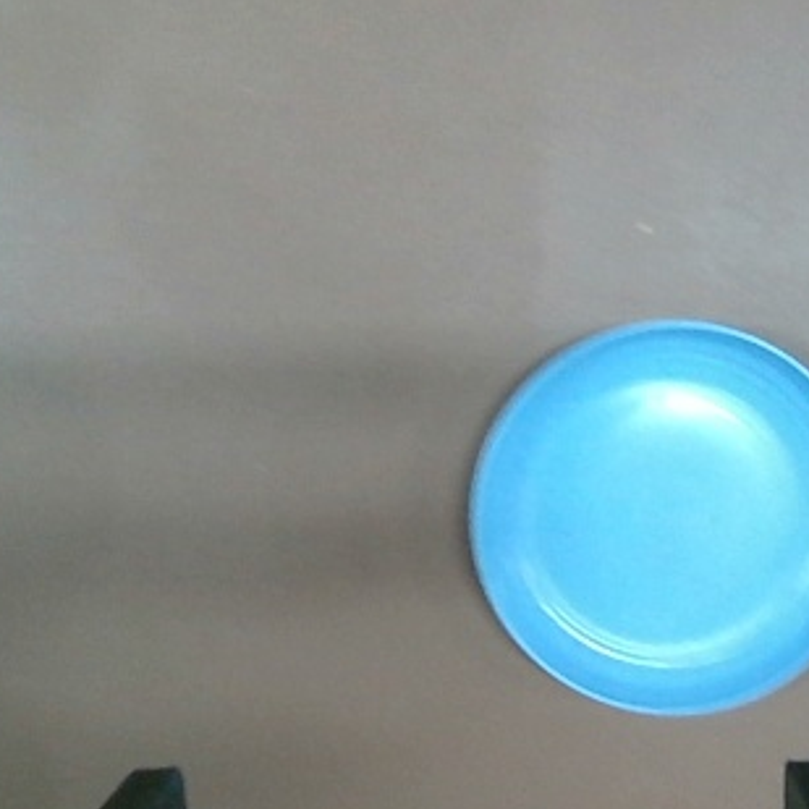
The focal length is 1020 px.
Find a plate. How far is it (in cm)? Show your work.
Pixel: (679, 501)
Endpoints: (672, 320), (672, 713)
Size in pixels = 713 - 320 = 393 px
Real size ≈ 19.6 cm
Depth = focal length · real size / size in pixels = 1020 · 19.6 / 393 = 50.9 cm
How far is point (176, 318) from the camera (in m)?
0.516
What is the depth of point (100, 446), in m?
0.526
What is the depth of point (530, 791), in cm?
53.5
